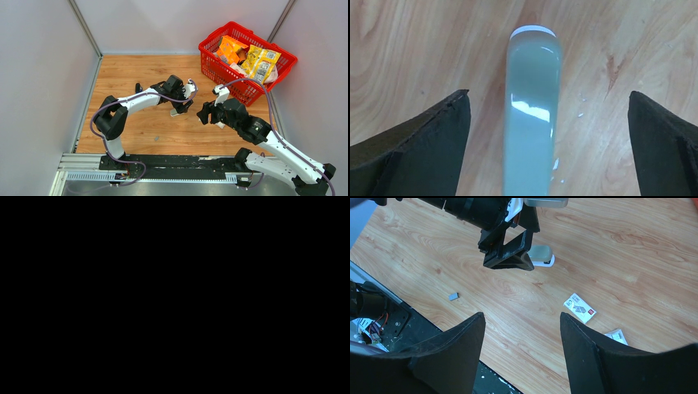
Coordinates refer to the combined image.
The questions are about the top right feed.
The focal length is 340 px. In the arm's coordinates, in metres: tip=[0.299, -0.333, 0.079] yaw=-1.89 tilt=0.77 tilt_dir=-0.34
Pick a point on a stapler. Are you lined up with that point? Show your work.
Stapler: at (531, 127)
Where the gripper would land, going straight down: (547, 89)
Gap right in the image ≈ -0.008 m
Gap up in the image ≈ -0.021 m
Image right, in the arm's axes = (cos(yaw), sin(yaw)) = (cos(-1.89), sin(-1.89)) = (-0.314, -0.949)
Image up, in the arm's axes = (-sin(yaw), cos(yaw)) = (0.949, -0.314)
Move = gap right · image right + gap up · image up = -0.008 · (-0.314, -0.949) + (-0.021) · (0.949, -0.314) = (-0.017, 0.014) m
New position = tip + move = (0.299, -0.333) + (-0.017, 0.014) = (0.282, -0.319) m
Distance to move = √((-0.017)² + 0.014²) = 0.022 m
Lined up (within 0.02 m)? 0.022 ≥ 0.02, so no
